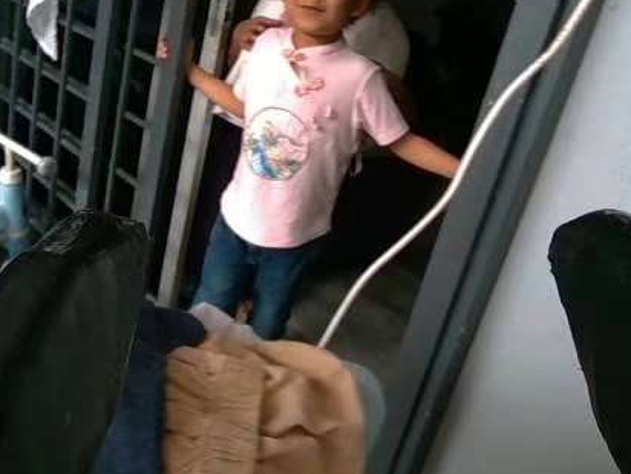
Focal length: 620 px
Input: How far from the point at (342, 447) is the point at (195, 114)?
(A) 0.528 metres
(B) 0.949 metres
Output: (B) 0.949 metres
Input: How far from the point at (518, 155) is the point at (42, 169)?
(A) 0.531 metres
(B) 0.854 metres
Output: (B) 0.854 metres
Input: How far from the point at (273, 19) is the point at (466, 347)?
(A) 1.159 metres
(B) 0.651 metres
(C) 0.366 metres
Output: (B) 0.651 metres
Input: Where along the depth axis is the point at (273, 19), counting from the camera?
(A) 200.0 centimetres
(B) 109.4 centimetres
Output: (B) 109.4 centimetres
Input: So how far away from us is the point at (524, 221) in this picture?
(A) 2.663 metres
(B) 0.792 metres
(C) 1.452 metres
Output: (B) 0.792 metres
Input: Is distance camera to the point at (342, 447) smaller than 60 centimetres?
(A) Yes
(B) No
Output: (A) Yes
